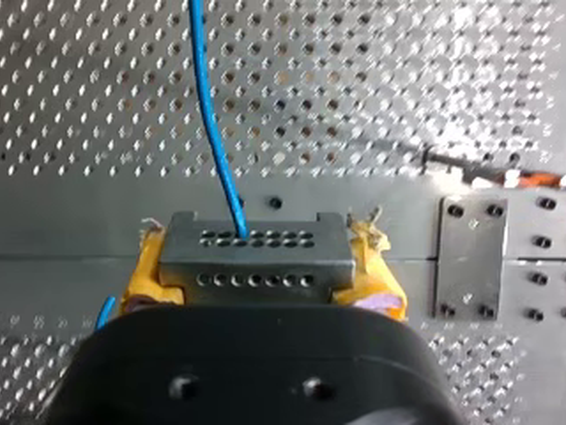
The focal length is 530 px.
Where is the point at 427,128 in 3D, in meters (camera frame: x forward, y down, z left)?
(0.431, -0.066, -0.114)

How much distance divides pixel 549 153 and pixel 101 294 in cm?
38.4

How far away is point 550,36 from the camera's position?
1.395 feet

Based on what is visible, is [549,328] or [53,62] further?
[549,328]

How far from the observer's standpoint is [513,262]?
1.466ft

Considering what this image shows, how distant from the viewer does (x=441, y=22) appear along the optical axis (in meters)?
0.42

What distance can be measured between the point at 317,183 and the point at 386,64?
0.11 meters

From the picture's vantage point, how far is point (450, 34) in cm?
42.2

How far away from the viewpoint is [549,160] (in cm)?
43.8

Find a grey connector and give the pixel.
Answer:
[259,254]

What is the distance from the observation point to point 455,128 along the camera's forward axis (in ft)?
1.42

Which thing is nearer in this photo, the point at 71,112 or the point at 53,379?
the point at 71,112

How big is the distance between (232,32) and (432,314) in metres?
0.28

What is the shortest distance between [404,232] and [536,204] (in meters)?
0.11

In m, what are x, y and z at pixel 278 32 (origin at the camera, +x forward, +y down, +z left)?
(0.417, -0.139, 0.004)

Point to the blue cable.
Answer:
[213,124]

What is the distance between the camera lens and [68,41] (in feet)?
1.37

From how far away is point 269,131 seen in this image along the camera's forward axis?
42.8 centimetres

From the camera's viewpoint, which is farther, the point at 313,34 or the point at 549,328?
the point at 549,328
